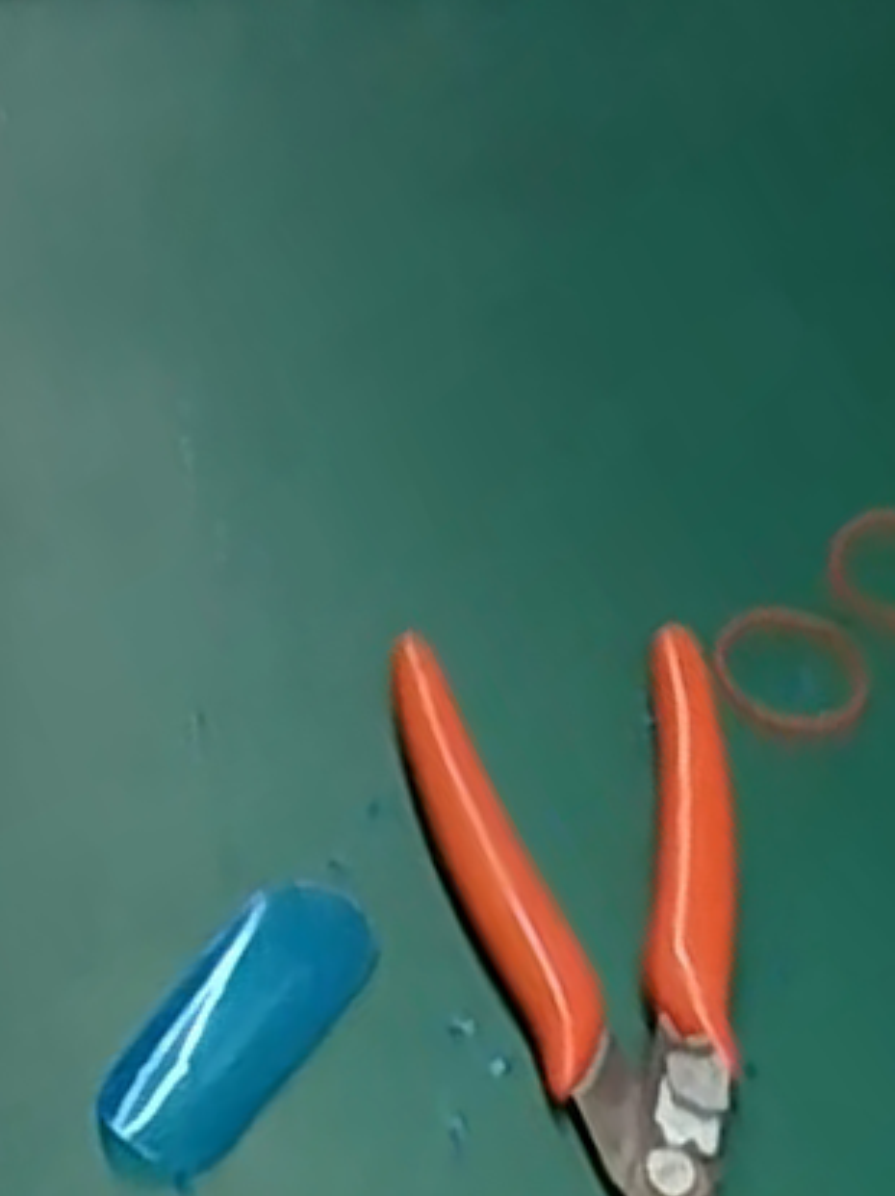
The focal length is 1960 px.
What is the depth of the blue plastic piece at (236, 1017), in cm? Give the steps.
Endpoints: (346, 895), (120, 1171)
Actual size ≈ 5.8 cm
Size in pixels = √((346 − 120)² + (1171 − 895)²) = 357 px
Distance from the camera = focal length × actual size / size in pixels = 1960 × 5.8 / 357 = 31.8 cm
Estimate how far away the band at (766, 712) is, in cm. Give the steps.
Endpoints: (713, 673), (870, 673)
Actual size ≈ 2.9 cm
Size in pixels = 870 − 713 = 157 px
Distance from the camera = focal length × actual size / size in pixels = 1960 × 2.9 / 157 = 36.2 cm
